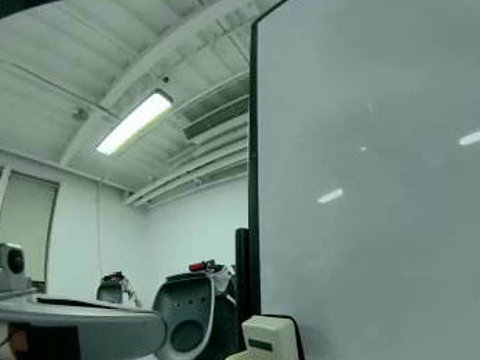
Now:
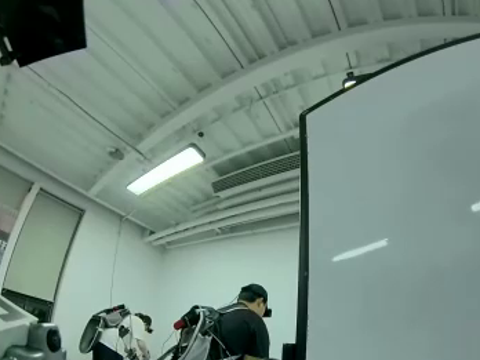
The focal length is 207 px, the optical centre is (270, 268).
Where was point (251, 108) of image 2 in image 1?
[216, 44]
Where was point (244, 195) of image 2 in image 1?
[220, 138]
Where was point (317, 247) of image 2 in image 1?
[265, 128]
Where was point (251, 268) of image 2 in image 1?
[237, 215]
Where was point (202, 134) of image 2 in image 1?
[167, 79]
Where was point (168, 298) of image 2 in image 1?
[157, 259]
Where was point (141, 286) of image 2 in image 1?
[128, 251]
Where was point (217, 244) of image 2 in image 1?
[198, 196]
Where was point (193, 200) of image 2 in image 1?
[168, 153]
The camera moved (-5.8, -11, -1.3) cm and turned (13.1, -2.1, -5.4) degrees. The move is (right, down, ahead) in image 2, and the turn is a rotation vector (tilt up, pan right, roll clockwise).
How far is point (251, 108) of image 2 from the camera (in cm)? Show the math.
Match in image 1: (216, 44)
Lens distortion: too large to triangulate
Estimated depth ≈ 146.6 cm
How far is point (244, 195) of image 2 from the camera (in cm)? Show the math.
Match in image 1: (220, 138)
Lens distortion: too large to triangulate
Estimated depth ≈ 230.6 cm
